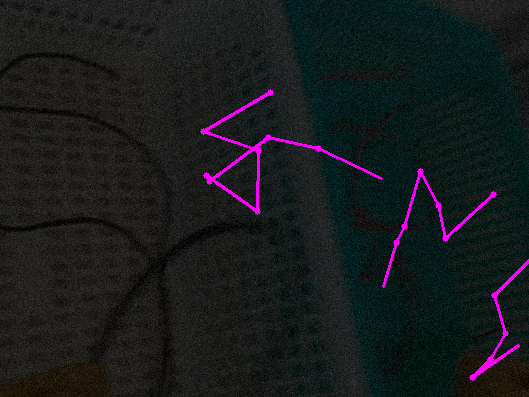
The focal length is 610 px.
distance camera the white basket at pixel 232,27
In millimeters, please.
Roughly 378 mm
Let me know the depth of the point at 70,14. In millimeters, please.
Roughly 365 mm
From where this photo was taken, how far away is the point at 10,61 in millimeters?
Roughly 348 mm
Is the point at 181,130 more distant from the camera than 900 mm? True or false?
False
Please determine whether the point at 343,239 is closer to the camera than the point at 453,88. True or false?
True
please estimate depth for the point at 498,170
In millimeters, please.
Roughly 533 mm
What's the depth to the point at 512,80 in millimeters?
Roughly 740 mm
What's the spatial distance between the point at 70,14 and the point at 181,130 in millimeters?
Roughly 99 mm
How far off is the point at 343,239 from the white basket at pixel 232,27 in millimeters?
Roughly 150 mm
